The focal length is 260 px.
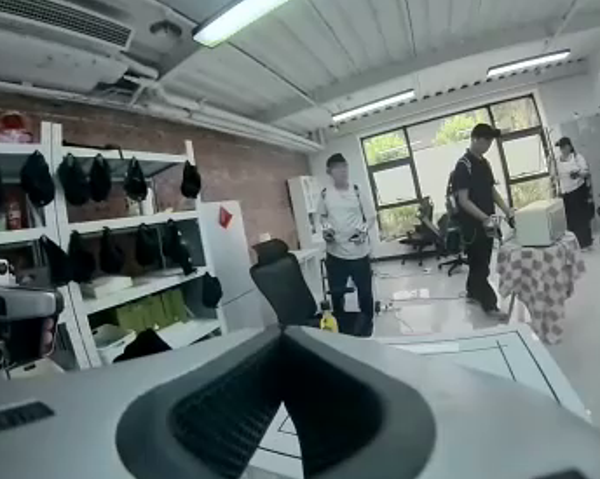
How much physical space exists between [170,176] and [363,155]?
4410 mm

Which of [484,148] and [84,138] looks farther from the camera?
[484,148]

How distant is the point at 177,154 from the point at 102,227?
5.461 ft

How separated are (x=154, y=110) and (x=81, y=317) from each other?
2.03m

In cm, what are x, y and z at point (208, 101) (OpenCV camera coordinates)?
(-125.7, -188.2, 318.4)

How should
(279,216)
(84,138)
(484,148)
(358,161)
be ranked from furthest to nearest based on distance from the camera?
(358,161) > (279,216) > (484,148) > (84,138)

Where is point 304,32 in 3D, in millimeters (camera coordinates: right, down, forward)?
(79, -2052, 2147)

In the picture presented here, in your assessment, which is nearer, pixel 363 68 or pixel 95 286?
pixel 95 286

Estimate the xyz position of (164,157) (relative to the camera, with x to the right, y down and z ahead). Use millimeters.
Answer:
(-1011, -594, 1756)

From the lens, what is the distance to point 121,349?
1386 mm

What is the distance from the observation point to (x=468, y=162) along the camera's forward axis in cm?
226.1

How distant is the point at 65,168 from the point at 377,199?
18.833 feet

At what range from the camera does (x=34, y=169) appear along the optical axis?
95.2 centimetres

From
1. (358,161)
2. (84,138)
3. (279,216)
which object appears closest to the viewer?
(84,138)

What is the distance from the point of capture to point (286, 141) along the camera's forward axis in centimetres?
462.3

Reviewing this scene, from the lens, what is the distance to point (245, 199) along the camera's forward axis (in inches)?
146.88

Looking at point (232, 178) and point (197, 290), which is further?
point (232, 178)

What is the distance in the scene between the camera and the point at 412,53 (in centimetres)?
282.4

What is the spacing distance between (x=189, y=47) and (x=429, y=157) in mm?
5186

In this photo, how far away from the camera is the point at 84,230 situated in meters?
1.24

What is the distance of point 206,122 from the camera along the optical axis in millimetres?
2825

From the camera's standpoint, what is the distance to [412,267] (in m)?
4.84

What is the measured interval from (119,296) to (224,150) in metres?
2.59
